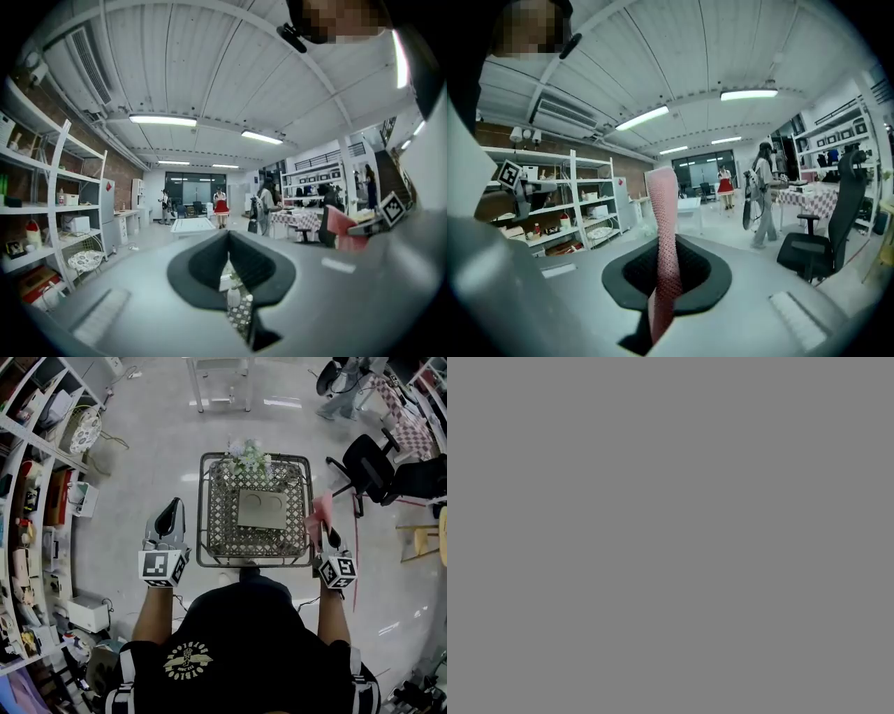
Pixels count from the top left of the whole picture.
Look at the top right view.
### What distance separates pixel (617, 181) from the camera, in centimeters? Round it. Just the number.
262

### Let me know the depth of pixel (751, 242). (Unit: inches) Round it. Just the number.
53

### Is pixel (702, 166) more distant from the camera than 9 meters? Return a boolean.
False

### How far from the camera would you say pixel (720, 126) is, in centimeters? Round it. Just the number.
323

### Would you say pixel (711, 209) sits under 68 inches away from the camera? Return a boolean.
False

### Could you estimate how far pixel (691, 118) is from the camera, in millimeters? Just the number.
2698

